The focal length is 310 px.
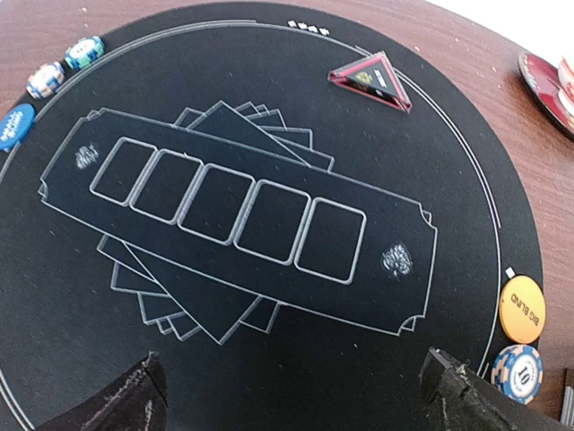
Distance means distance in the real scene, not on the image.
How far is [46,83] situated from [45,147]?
0.244 ft

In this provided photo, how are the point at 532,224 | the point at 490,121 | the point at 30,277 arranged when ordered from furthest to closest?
the point at 490,121, the point at 532,224, the point at 30,277

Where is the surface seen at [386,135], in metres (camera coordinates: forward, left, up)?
(0.211, -0.069, 0.057)

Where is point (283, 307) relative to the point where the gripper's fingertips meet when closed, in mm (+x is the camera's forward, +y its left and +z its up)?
(64, 6, 5)

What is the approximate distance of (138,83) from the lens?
211 millimetres

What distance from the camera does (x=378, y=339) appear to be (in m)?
0.153

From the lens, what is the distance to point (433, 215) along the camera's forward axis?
0.188 m

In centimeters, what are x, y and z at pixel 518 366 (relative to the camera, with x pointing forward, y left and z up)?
(13.6, -14.1, -9.5)

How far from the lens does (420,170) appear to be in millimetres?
202

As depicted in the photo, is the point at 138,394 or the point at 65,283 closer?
the point at 138,394

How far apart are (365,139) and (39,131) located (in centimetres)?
26.2

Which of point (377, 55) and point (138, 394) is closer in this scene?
point (138, 394)

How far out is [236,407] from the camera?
132 mm

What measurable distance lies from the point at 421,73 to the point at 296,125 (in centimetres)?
14.6

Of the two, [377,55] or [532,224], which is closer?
[532,224]

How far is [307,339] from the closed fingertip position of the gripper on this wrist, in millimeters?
60

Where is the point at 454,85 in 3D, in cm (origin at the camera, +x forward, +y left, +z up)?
(24.9, -15.8, 12.4)

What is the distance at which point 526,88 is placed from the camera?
282mm

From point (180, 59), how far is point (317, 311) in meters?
0.224

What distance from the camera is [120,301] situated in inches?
5.78

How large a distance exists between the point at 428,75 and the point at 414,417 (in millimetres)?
277

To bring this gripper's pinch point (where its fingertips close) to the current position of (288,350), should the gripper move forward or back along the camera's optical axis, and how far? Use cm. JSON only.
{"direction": "forward", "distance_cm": 5.5}

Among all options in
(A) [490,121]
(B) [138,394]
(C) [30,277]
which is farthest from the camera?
(A) [490,121]

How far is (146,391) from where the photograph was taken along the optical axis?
0.255ft

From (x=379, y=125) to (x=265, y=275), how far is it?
13.7cm

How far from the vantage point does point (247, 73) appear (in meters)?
0.224

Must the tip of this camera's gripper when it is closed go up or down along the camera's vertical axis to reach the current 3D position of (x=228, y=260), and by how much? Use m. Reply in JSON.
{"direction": "up", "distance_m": 0.028}
